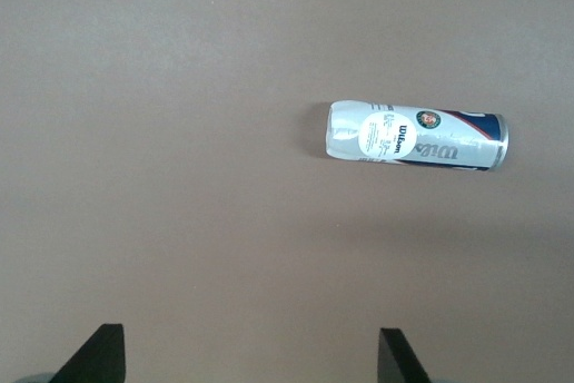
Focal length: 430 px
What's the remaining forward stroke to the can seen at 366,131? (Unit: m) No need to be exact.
0.37m
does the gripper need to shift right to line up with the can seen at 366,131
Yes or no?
Yes
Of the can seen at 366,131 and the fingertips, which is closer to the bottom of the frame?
The fingertips
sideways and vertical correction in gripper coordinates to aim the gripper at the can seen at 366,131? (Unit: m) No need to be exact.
Right 0.12m, up 0.10m
